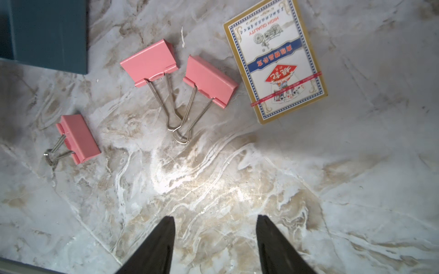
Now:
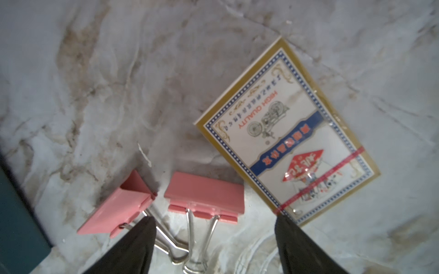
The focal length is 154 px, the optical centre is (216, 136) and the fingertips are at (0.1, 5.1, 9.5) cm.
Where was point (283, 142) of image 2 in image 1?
[273, 53]
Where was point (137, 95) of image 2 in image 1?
out of view
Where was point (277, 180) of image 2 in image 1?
[262, 79]
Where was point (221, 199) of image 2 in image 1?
[220, 88]
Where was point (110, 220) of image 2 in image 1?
[139, 71]
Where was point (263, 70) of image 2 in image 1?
[274, 1]
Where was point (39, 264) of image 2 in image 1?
[71, 92]
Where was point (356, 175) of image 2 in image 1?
[313, 91]
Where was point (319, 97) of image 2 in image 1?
[302, 30]
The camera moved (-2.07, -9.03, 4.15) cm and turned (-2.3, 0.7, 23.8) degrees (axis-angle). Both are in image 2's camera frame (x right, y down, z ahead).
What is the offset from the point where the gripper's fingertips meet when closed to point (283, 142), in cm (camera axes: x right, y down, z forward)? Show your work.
Match in image 1: (273, 53)
Lens distortion: small
Corrected for the turn = (273, 53) rotated by (2.3, -0.7, -23.8) degrees = (232, 29)
Shift in y = 29 - 142 = -113 px
Pixels from centre = 29 - 136 = -107 px
Depth = (focal length × move down - pixels from centre × move ahead) / shift = (154 × (-9.03) - (-107) × 4.15) / (-113) = (-1390.62 - (-444.05)) / (-113) = -946.57 / (-113) = 8.4 cm
Right of the camera = (x - centre x) × depth / focal length = (283 - 216) × 8.4 / 154 = 3.7 cm
Down from the camera = (y - centre y) × depth / focal length = (142 - 136) × 8.4 / 154 = 0.3 cm
From the fingertips = (right, down, depth) - fingertips = (3.7, 0.3, 8.4) - (0.1, 5.1, 9.5) = (3.6, -4.8, -1.1) cm
Between the fingers? no
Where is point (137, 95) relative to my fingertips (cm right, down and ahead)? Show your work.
Match in image 1: out of view, so can't triangulate
Depth by eye ≈ 10.1 cm
Right of the camera ≈ -5.2 cm
Down from the camera ≈ -2.5 cm
From the fingertips = (right, down, depth) - fingertips = (-5.2, -2.5, 10.1) - (0.1, 5.1, 9.5) = (-5.3, -7.6, 0.6) cm
Between the fingers? no
